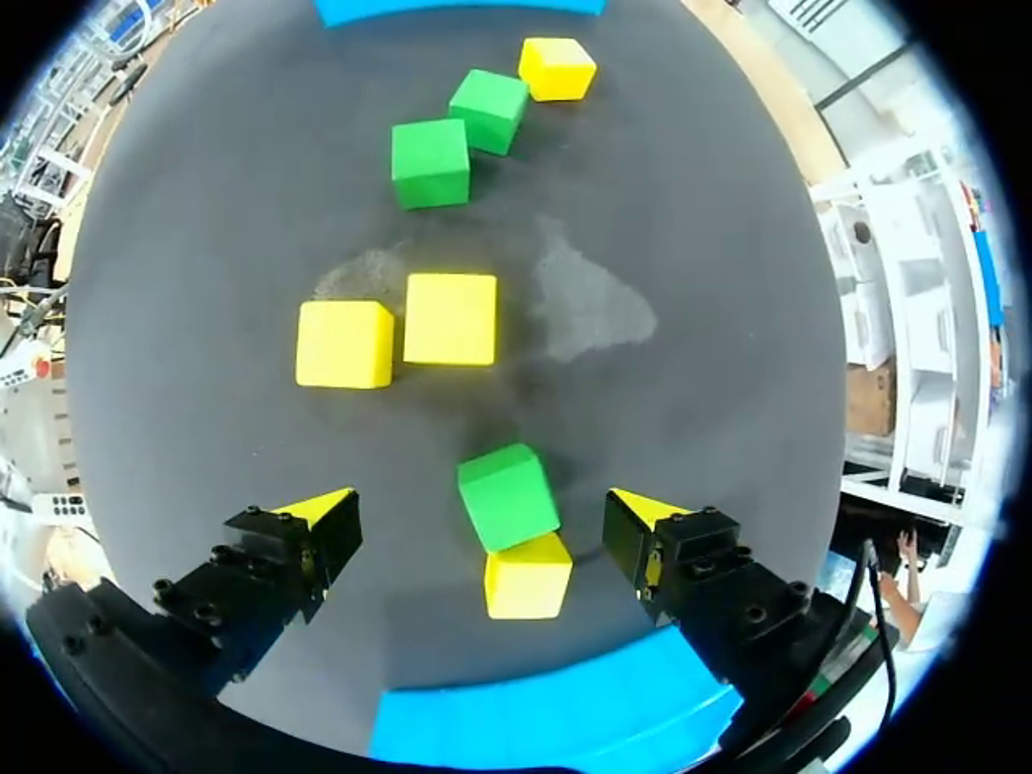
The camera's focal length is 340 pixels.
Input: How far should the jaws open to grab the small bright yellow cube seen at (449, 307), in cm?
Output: 2.9
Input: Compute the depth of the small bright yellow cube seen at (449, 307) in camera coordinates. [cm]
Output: 10.7
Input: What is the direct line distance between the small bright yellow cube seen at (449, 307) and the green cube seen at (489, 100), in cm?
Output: 9.6
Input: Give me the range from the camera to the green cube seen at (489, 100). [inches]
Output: 4.3
